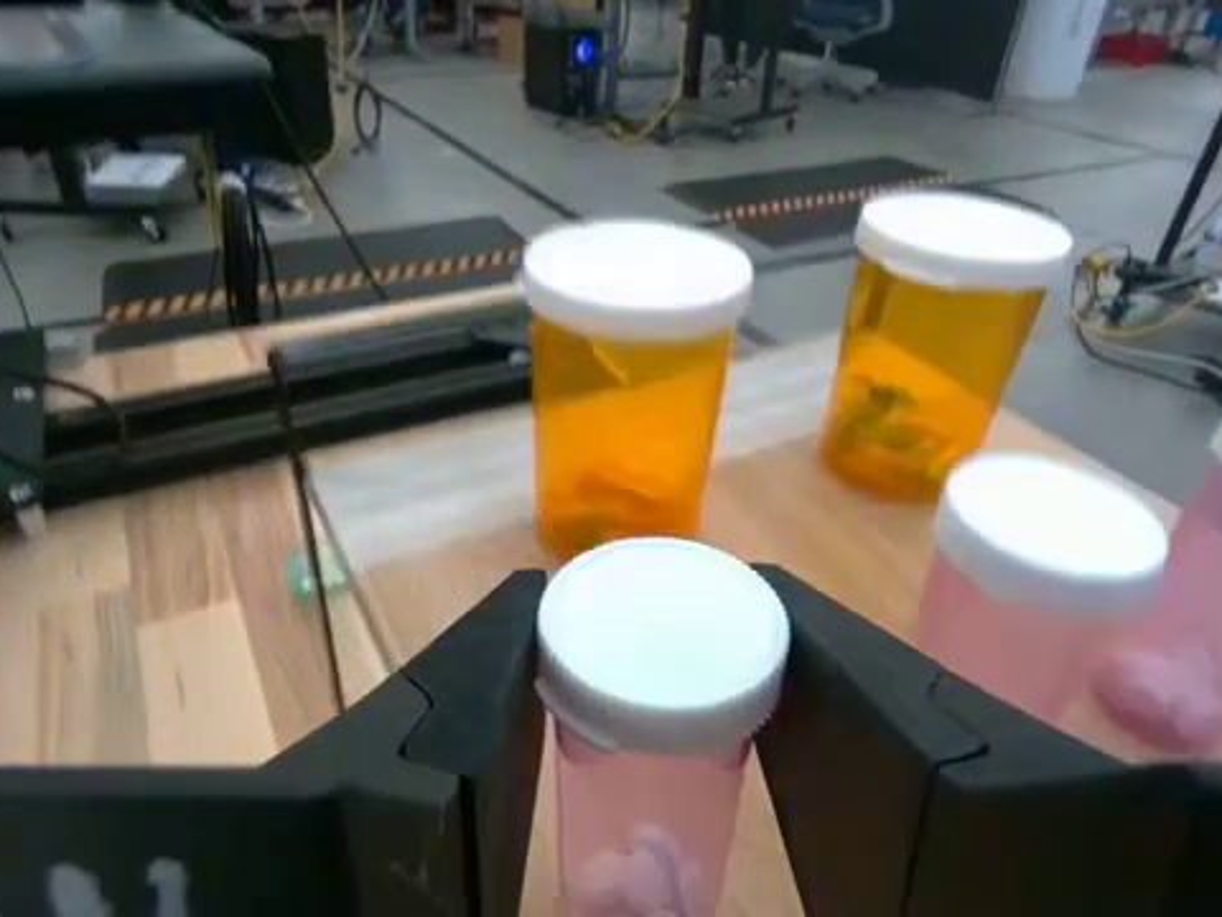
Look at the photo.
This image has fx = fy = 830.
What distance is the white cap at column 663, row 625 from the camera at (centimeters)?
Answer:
I'd estimate 8.4 cm.
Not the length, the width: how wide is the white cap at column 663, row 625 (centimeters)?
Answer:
Just about 2.5 cm.
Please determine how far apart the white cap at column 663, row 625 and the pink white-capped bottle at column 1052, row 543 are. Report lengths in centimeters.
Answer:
5.3 cm
